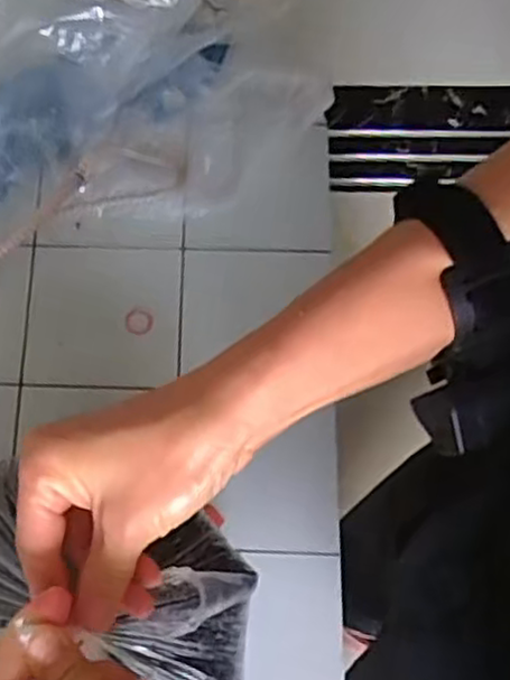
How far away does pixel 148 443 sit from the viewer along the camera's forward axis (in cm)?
28.6

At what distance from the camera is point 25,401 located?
0.464 meters

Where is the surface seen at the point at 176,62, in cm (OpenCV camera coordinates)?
(-5.5, -18.1, 53.7)

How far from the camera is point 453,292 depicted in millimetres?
312

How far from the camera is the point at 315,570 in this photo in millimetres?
443

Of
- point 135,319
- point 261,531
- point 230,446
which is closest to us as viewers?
point 230,446

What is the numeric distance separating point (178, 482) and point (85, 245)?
10.70 inches

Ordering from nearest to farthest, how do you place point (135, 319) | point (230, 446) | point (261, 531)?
point (230, 446)
point (261, 531)
point (135, 319)

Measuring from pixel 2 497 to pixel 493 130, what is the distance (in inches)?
57.26

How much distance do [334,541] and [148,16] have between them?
1.012 feet

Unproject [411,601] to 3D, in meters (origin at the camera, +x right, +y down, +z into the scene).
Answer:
(0.081, 0.137, 0.400)

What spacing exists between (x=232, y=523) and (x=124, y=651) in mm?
131

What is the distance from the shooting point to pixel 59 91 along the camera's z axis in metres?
0.496

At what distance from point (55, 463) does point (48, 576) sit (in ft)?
0.162

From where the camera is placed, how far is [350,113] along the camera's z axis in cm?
155.8

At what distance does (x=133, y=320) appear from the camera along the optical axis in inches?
19.53

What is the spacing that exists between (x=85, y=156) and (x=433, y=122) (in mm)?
1237

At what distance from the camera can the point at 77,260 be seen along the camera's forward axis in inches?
20.06

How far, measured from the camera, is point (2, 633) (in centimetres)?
27.2

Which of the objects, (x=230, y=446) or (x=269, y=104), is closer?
(x=230, y=446)

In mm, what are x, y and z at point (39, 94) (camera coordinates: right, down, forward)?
(-138, -153, 493)

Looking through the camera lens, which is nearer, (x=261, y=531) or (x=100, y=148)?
(x=261, y=531)
